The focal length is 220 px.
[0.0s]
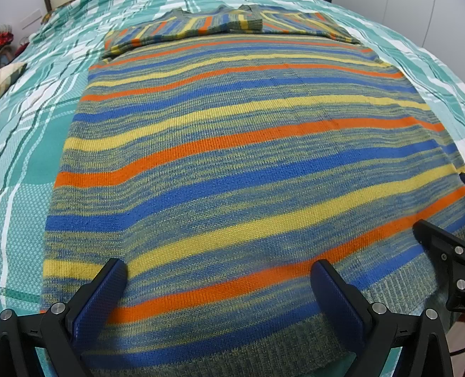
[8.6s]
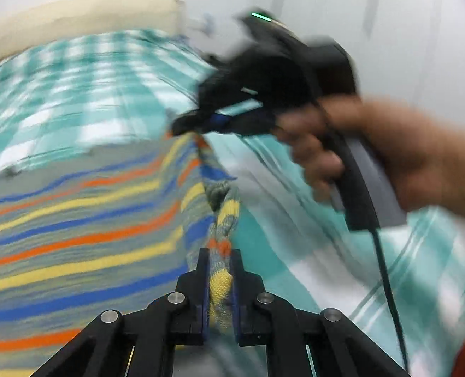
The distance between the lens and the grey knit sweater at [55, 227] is 14.9 cm.
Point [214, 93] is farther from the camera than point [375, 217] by 4.6 cm.
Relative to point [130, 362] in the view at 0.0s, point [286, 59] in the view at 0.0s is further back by 12.1 cm.
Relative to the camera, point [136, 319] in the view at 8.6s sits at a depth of 6.5 cm.
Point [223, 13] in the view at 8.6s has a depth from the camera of 140.2 cm.
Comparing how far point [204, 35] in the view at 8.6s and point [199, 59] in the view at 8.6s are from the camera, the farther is point [204, 35] in the view at 8.6s.
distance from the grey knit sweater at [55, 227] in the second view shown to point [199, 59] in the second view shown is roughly 119.8 cm
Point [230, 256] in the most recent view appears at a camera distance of 11.2 cm.
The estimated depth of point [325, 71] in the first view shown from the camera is 17.5 cm.
